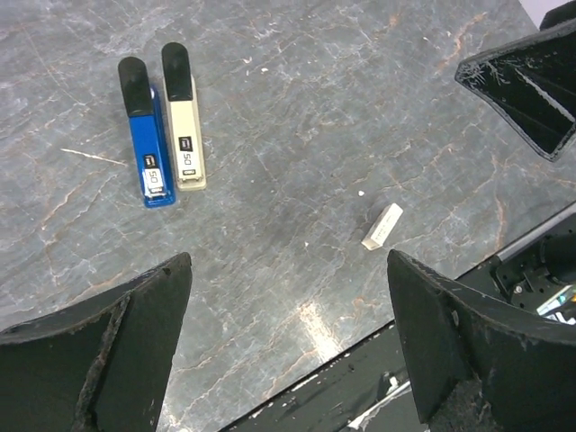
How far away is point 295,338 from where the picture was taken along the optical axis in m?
0.381

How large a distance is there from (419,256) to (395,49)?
0.307 meters

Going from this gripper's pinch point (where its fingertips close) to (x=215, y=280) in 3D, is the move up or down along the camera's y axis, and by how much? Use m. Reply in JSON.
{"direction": "down", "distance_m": 0.048}

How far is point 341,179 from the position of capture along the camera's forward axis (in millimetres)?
443

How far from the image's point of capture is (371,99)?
48.6 cm

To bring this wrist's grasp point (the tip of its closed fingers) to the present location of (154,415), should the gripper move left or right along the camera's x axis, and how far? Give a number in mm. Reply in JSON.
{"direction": "left", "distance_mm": 42}

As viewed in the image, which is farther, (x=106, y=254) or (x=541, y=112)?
(x=106, y=254)

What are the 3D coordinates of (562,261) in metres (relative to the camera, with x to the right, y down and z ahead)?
(0.341, 0.056, 0.441)

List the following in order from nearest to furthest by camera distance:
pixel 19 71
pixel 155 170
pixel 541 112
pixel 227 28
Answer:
pixel 541 112 < pixel 155 170 < pixel 19 71 < pixel 227 28

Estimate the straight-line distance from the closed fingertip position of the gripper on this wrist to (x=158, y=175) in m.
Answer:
0.253

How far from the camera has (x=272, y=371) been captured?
0.367m

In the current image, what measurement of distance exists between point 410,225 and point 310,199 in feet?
0.445

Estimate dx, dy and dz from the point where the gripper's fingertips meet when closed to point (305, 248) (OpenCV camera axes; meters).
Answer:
(0.016, 0.017, 0.260)

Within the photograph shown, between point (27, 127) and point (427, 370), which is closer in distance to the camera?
point (427, 370)

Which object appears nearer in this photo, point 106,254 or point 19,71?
point 106,254

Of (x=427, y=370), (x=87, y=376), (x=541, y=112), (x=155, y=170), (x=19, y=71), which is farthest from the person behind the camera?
(x=19, y=71)

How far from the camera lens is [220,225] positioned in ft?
1.292

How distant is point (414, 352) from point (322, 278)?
287 mm

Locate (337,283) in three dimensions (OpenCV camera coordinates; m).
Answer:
(0.051, 0.076, 0.408)

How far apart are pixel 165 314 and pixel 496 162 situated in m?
0.528

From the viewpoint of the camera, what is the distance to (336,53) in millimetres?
493

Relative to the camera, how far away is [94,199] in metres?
0.370

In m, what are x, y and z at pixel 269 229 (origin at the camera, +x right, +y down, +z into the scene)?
(-0.027, 0.014, 0.406)

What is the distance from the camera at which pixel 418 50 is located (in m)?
0.530

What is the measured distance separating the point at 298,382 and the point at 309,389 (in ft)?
0.044

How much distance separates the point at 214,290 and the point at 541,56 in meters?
0.329

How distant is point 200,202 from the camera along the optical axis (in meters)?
0.395
